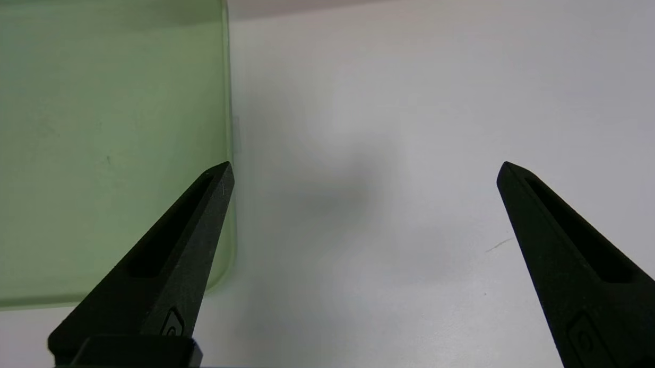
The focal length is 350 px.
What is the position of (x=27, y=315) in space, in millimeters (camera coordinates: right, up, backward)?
(-242, -106, -279)

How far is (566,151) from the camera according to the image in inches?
10.25

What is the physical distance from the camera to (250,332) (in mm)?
262

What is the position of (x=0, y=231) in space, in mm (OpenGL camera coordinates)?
(-271, -40, -289)

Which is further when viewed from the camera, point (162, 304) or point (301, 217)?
point (301, 217)

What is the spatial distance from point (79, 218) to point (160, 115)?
0.107 m

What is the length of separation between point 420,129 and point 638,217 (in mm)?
174

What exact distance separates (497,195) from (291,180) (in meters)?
0.160

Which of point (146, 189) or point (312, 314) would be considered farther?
point (146, 189)

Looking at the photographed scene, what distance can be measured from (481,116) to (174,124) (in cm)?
24.9

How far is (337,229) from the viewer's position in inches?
10.52

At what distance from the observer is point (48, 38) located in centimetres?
30.9

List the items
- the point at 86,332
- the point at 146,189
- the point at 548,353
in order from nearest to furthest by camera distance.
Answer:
the point at 86,332
the point at 548,353
the point at 146,189

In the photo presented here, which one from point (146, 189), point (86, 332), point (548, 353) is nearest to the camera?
point (86, 332)

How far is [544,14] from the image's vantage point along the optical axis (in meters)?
0.278

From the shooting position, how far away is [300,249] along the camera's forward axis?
0.268 m

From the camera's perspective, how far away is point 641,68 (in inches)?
10.42

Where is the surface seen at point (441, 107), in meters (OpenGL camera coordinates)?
(0.091, 0.061, -0.274)

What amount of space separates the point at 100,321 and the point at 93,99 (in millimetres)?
299

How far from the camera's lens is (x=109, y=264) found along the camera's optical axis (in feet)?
0.909

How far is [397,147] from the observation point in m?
0.272

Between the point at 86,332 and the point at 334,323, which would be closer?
the point at 86,332
